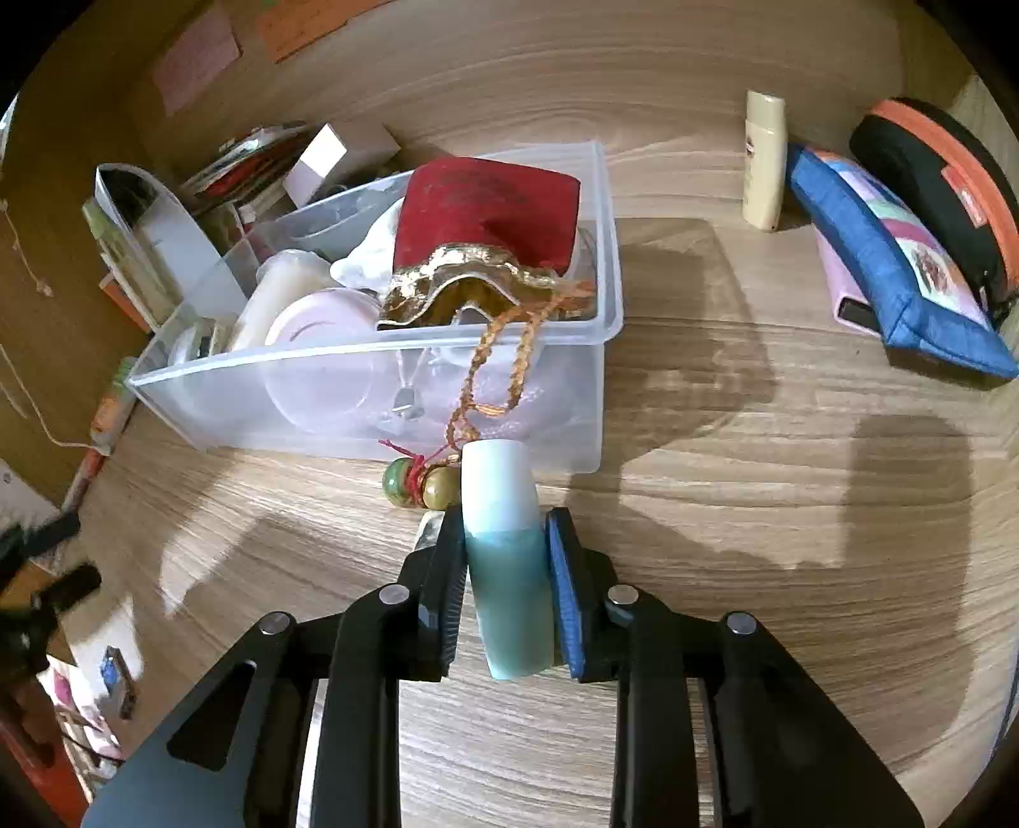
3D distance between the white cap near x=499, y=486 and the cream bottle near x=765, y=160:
25.6cm
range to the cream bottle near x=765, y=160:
16.6cm
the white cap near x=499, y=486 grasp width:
2.1cm
